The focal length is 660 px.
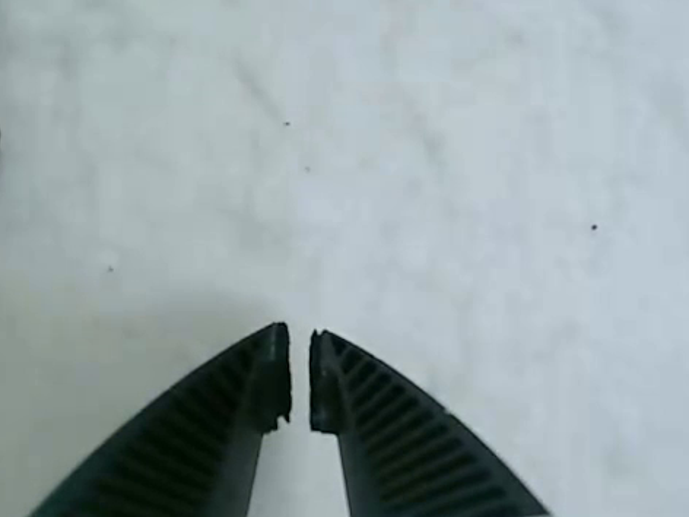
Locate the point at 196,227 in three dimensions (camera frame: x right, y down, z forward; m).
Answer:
(-0.033, -0.007, 0.148)

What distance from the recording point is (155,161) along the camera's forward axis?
0.501 ft

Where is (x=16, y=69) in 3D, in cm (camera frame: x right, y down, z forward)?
(-7.5, -4.3, 15.3)

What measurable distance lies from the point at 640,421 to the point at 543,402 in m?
0.02

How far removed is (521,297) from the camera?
0.16 meters

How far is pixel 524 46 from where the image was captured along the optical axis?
0.16m

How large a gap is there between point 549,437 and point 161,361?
9.0 cm

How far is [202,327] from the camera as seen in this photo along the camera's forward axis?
0.477 ft

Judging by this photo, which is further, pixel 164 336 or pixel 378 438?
pixel 164 336

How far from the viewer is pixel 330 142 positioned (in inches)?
6.21

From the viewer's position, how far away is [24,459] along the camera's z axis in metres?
0.14

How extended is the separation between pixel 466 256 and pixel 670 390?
58mm

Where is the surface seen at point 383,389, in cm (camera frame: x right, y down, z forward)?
(0.7, 2.3, 11.7)

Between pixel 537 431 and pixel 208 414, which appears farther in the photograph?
pixel 537 431

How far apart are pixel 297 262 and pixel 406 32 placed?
2.51 inches

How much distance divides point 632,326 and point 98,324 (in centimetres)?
12.4

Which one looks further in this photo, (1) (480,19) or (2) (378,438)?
(1) (480,19)

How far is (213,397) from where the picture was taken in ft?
0.37

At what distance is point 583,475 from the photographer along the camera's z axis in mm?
152

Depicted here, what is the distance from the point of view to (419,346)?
5.93 inches
